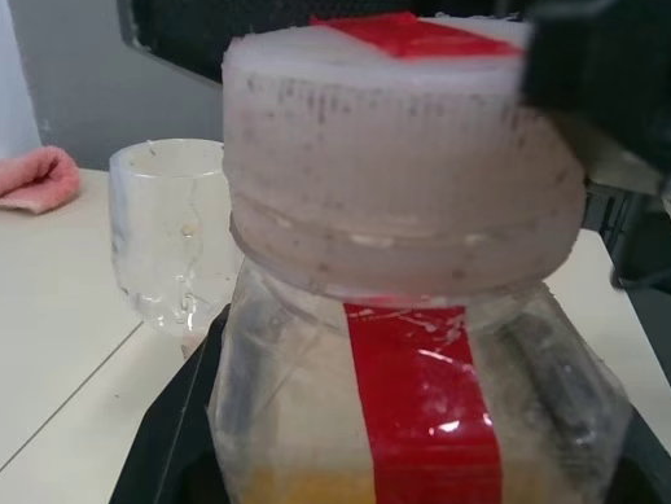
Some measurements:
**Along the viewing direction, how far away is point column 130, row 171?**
21.8 cm

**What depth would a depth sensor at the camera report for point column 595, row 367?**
6.8 cm

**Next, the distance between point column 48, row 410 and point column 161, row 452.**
31.8 cm

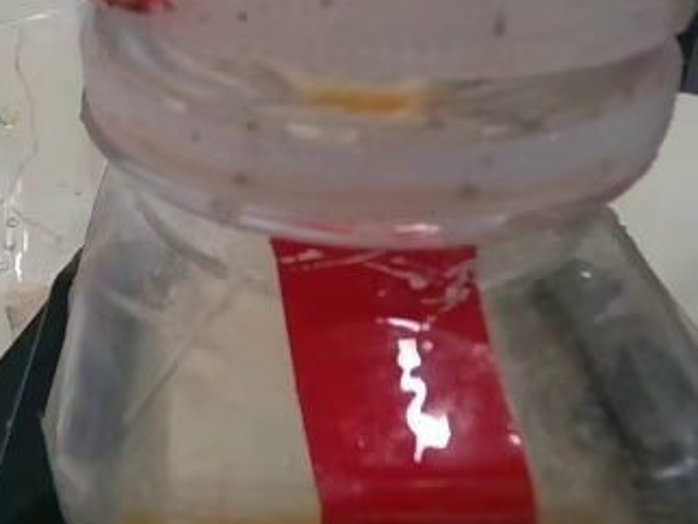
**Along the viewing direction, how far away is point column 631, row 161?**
6.6 cm

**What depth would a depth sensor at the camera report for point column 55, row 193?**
23.9 cm

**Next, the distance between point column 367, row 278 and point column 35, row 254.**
20.8 cm

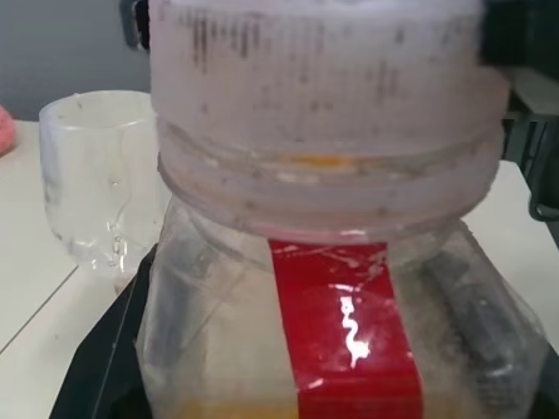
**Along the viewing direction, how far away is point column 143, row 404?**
6.1 cm

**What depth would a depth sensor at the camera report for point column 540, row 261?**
42.1 cm

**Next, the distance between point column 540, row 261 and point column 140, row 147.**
34.5 cm

